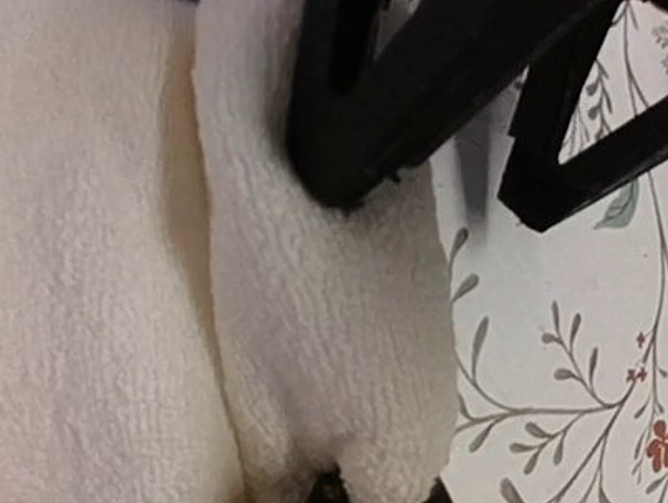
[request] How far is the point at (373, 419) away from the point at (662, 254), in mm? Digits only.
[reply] 121
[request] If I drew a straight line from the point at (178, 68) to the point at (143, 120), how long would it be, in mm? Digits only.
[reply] 13
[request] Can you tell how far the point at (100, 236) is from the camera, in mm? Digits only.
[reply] 92
